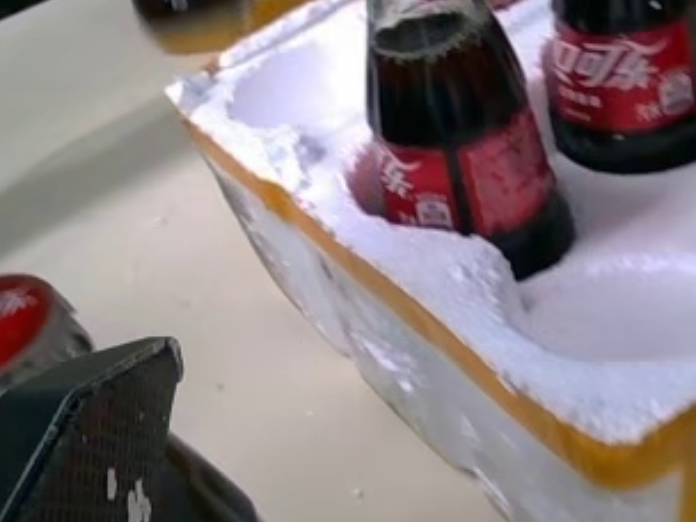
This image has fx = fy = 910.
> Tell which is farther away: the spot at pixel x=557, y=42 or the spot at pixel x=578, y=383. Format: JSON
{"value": "spot at pixel x=557, y=42"}
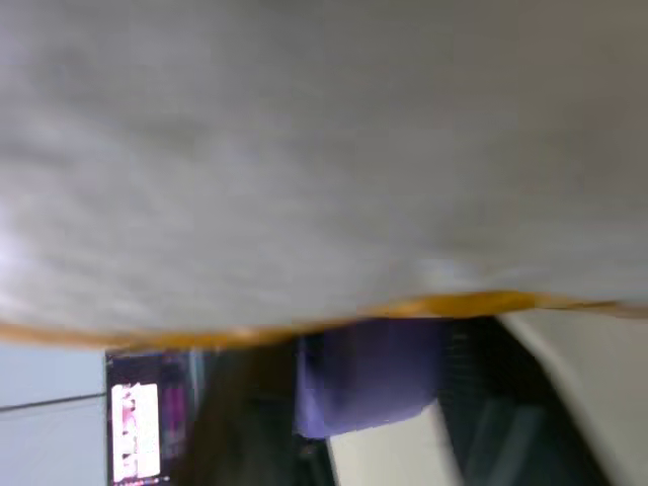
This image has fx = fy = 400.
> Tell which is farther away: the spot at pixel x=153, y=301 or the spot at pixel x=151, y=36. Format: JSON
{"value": "spot at pixel x=153, y=301"}
